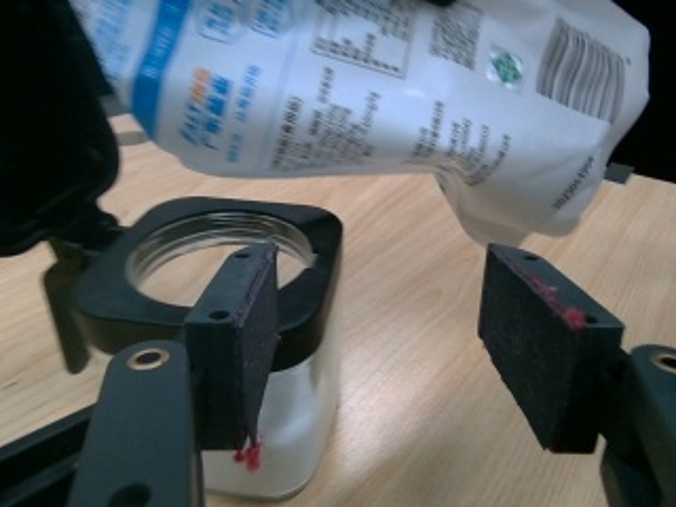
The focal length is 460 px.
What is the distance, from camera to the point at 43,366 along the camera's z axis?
21.3cm

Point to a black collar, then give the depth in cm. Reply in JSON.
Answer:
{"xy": [305, 277], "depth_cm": 13.7}

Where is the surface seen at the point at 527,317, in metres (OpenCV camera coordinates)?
(0.034, 0.012, 0.083)

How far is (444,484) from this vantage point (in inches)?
6.67

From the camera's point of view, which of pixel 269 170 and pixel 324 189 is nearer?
pixel 269 170

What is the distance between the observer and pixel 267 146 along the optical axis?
0.125m

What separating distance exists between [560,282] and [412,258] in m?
0.216

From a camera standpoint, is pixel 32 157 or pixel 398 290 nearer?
pixel 32 157

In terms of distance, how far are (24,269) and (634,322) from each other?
356mm

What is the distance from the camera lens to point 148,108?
0.118 meters

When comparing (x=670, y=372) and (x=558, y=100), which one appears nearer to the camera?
(x=670, y=372)

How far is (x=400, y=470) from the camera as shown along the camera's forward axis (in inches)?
6.86

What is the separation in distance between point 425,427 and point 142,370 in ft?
0.501

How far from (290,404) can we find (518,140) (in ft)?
0.343

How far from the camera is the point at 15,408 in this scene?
192 millimetres

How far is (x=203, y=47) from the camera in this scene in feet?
0.387

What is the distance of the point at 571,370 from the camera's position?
0.070 meters

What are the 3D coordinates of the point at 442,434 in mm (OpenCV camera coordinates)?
(43, 74, 188)
